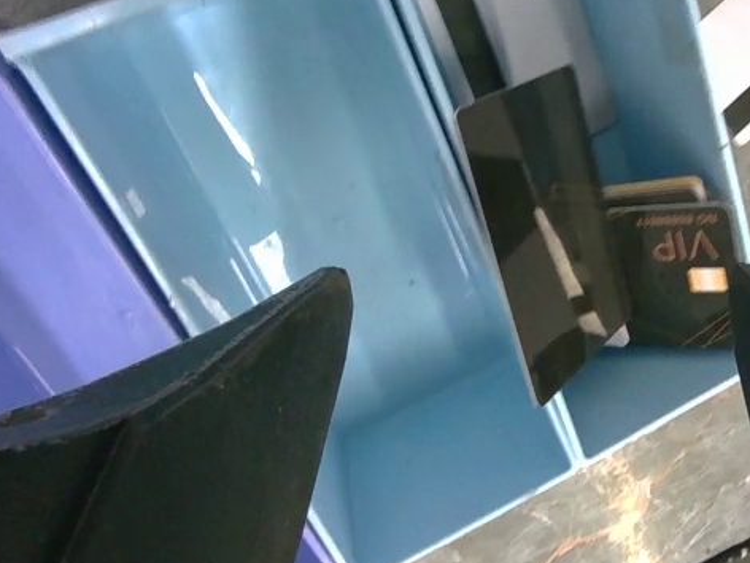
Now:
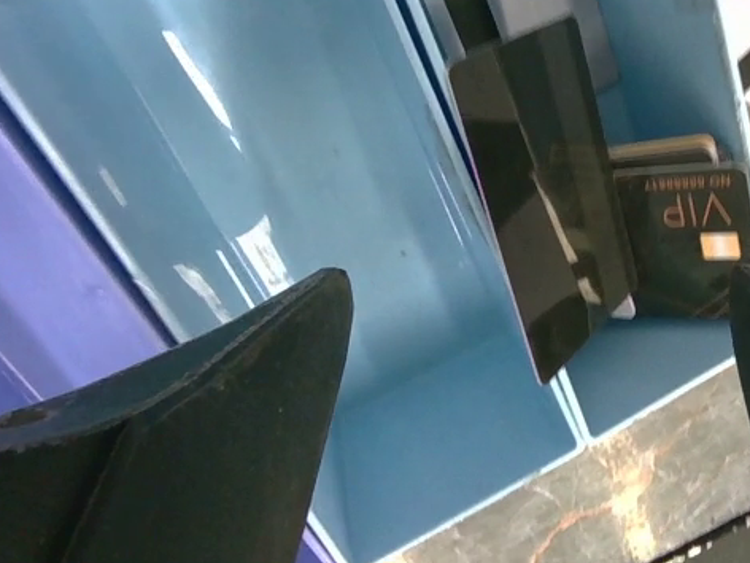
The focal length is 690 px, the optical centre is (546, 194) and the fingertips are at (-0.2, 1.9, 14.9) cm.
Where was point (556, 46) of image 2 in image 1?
[555, 93]
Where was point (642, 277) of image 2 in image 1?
[635, 308]
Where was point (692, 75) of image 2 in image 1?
[679, 121]
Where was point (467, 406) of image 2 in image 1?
[468, 429]
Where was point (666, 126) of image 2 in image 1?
[657, 167]
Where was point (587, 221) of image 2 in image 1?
[583, 255]
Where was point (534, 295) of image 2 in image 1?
[534, 325]
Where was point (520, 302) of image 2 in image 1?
[519, 330]
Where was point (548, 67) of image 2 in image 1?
[548, 112]
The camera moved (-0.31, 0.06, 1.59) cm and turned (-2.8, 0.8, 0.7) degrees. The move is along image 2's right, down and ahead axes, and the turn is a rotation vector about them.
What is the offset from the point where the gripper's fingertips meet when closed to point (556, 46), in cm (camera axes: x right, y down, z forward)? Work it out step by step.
Match in image 1: (555, 93)
Lens distortion: small
Without the rotation = (555, 93) rotated by (2.8, -0.8, -0.7) degrees = (544, 58)
Disparity in x = 544 - 556 = -12 px
Pixels from centre = 544 - 546 = -2 px
Depth = (focal length * move right - pixels from centre * move ahead) / disparity = (690 * (-0.31) - (-2) * 1.59) / (-12) = (-213.9 - (-3.18)) / (-12) = -210.72 / (-12) = 17.6 cm
Right of the camera = (x - centre x) * depth / focal length = (556 - 546) * 17.6 / 690 = 0.3 cm
Down from the camera = (y - centre y) * depth / focal length = (46 - 194) * 17.6 / 690 = -3.8 cm
Offset = (right, down, depth) - fingertips = (0.3, -3.8, 17.6) - (-0.2, 1.9, 14.9) = (0.5, -5.7, 2.7) cm
Between the fingers? no
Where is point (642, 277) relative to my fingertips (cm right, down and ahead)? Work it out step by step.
Match in image 1: (635, 308)
Lens distortion: small
Without the rotation = (635, 308) rotated by (2.8, -0.8, -0.7) degrees = (626, 272)
Disparity in x = 626 - 642 = -16 px
Pixels from centre = 626 - 546 = 80 px
Depth = (focal length * move right - pixels from centre * move ahead) / disparity = (690 * (-0.31) - 80 * 1.59) / (-16) = (-213.9 - 127.2) / (-16) = -341.1 / (-16) = 21.3 cm
Right of the camera = (x - centre x) * depth / focal length = (642 - 546) * 21.3 / 690 = 3.0 cm
Down from the camera = (y - centre y) * depth / focal length = (277 - 194) * 21.3 / 690 = 2.6 cm
Offset = (right, down, depth) - fingertips = (3.0, 2.6, 21.3) - (-0.2, 1.9, 14.9) = (3.2, 0.7, 6.4) cm
Between the fingers? no
